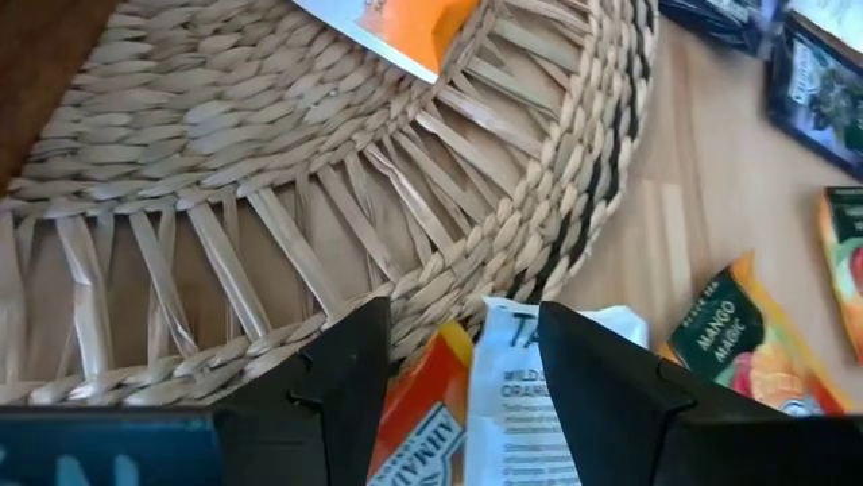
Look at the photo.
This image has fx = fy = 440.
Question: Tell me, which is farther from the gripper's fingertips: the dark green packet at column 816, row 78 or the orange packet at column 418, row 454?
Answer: The dark green packet

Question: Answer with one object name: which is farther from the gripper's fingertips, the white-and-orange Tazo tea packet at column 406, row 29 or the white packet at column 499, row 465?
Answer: The white-and-orange Tazo tea packet

